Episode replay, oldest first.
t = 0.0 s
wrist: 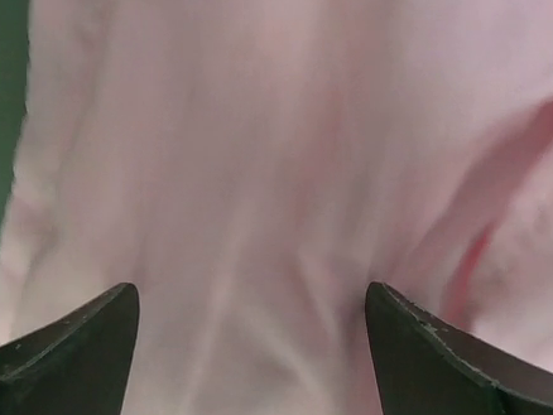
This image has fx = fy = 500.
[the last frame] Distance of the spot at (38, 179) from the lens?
Somewhere near 151 millimetres.
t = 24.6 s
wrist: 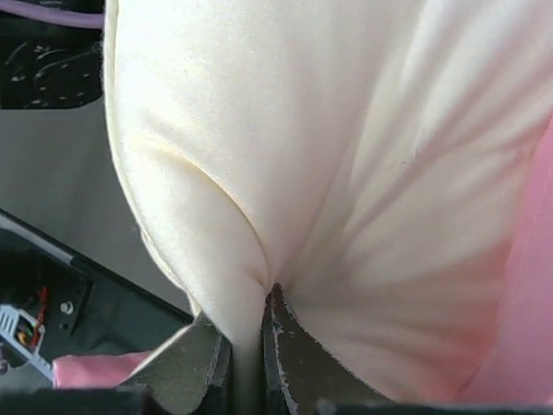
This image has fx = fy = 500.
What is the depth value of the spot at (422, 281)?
The camera is 203 millimetres from the spot at (422, 281).
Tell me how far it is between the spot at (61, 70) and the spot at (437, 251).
About 226 millimetres apart.
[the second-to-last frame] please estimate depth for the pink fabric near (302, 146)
Depth: 141 millimetres.
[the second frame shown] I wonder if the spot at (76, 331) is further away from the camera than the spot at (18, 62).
Yes.
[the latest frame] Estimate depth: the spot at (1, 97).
282 millimetres, roughly.
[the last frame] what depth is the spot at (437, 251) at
Approximately 203 millimetres.
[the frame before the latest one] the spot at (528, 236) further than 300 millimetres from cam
No.
